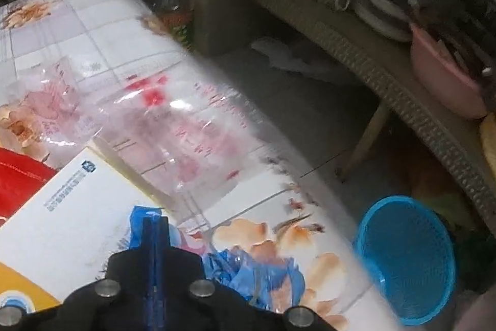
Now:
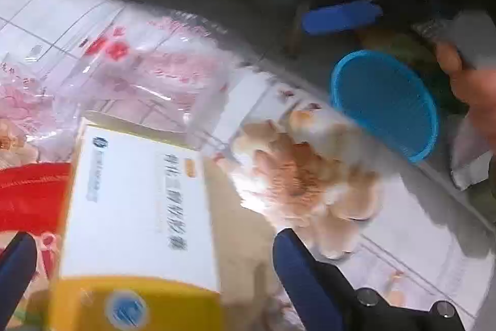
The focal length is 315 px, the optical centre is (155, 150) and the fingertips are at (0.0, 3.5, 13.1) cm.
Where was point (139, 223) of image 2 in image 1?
[75, 250]
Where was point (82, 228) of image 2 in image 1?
[24, 225]
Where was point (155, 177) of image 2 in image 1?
[118, 221]
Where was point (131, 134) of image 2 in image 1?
[122, 174]
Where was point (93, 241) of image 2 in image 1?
[25, 241]
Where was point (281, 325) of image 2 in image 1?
out of view
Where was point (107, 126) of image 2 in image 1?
[105, 157]
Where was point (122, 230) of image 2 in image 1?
[56, 248]
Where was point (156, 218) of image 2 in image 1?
[94, 254]
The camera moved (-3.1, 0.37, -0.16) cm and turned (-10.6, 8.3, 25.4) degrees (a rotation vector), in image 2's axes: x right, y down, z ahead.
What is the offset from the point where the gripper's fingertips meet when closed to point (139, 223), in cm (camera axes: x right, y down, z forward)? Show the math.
Match in image 1: (75, 250)
Lens distortion: small
Corrected for the turn = (75, 250) rotated by (10.6, -8.3, -25.4) degrees = (70, 227)
Shift in x = 70 - 139 = -69 px
Pixels from centre = 70 - 155 = -85 px
Depth = (focal length · move right - pixels from centre · move ahead) / shift = (315 · (-3.1) - (-85) · (-0.16)) / (-69) = (-976.5 - 13.6) / (-69) = -990.1 / (-69) = 14.3 cm
Right of the camera = (x - centre x) · depth / focal length = (139 - 155) · 14.3 / 315 = -0.7 cm
Down from the camera = (y - centre y) · depth / focal length = (223 - 150) · 14.3 / 315 = 3.3 cm
From the fingertips = (right, down, depth) - fingertips = (-0.7, 3.3, 14.3) - (0.0, 3.5, 13.1) = (-0.7, -0.2, 1.2) cm
Would the fingertips close on that exact spot? maybe
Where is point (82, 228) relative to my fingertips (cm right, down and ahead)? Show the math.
Match in image 1: (24, 225)
Lens distortion: too large to triangulate
Depth by eye ≈ 12.6 cm
Right of the camera ≈ -3.1 cm
Down from the camera ≈ 3.2 cm
From the fingertips = (right, down, depth) - fingertips = (-3.1, 3.2, 12.6) - (0.0, 3.5, 13.1) = (-3.1, -0.3, -0.5) cm
Would the fingertips close on that exact spot? maybe
